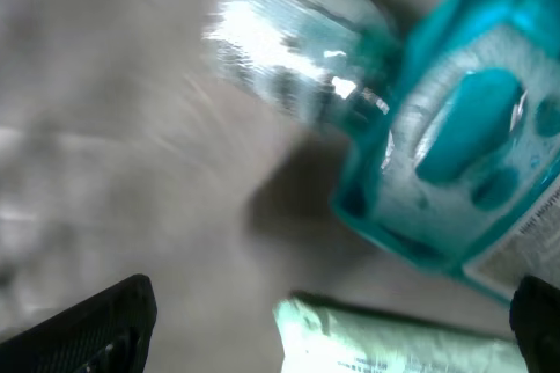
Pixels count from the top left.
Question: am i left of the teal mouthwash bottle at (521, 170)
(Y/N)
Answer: Y

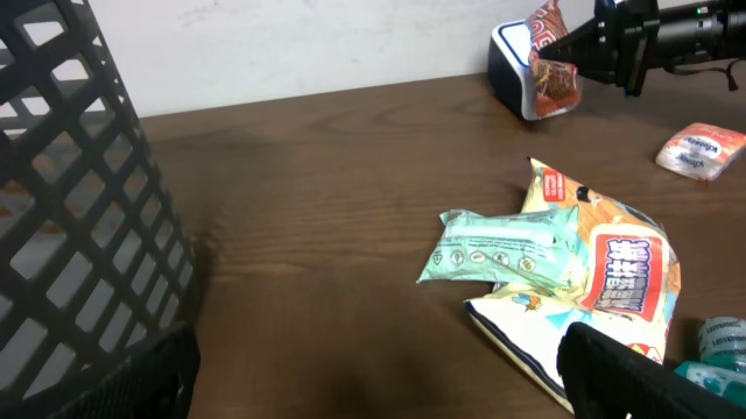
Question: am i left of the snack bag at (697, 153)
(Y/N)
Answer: Y

